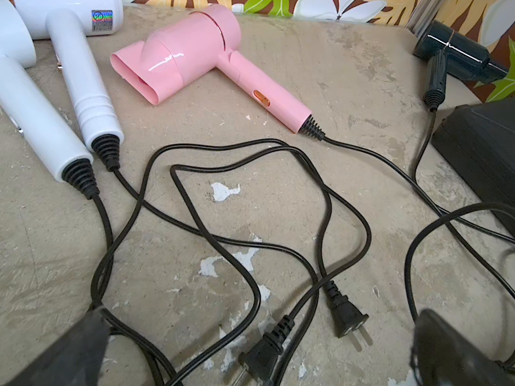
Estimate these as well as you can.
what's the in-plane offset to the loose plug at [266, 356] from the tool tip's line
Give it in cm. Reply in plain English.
Translate 0.2 cm to the right and 13.6 cm down.
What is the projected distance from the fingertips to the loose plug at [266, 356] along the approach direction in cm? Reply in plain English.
Around 7.8 cm to go.
